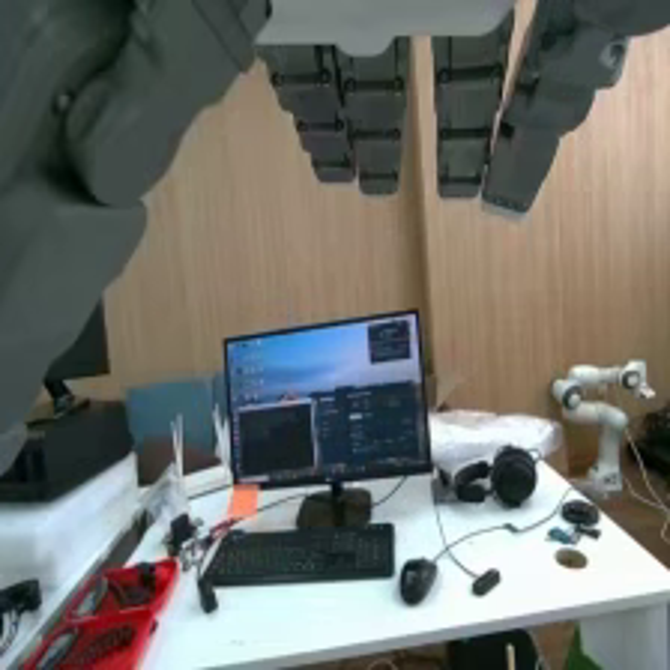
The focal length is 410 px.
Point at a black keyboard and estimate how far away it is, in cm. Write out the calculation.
Location: (300, 554)
Endpoints: (209, 560), (394, 550)
Span in the image = √((394 - 209)² + (560 - 550)²) = 185 px
Actual span ≈ 45.4 cm
Depth = focal length · actual span / span in the image = 410 · 45.4 / 185 = 100.6 cm
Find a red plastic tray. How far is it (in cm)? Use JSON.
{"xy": [127, 587], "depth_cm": 95.1}
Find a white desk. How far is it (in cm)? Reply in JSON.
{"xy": [492, 590], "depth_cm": 81.1}
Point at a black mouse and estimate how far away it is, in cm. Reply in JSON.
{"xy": [417, 581], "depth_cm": 81.9}
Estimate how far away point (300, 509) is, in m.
1.16
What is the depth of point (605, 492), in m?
2.60
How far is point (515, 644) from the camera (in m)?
1.06
